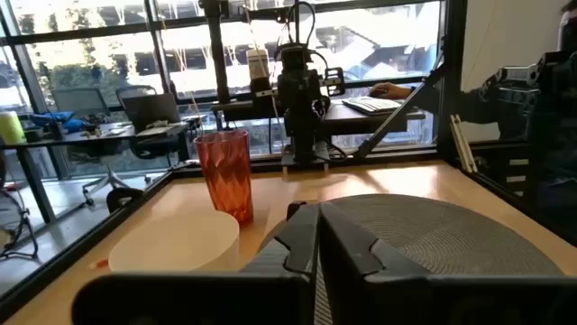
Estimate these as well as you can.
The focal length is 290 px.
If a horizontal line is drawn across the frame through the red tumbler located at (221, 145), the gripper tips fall below it.
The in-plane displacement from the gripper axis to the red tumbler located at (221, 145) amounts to 12.2cm to the left and 7.3cm down.
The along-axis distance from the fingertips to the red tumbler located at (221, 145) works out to 34.7cm.
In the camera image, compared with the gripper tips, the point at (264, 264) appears lower.
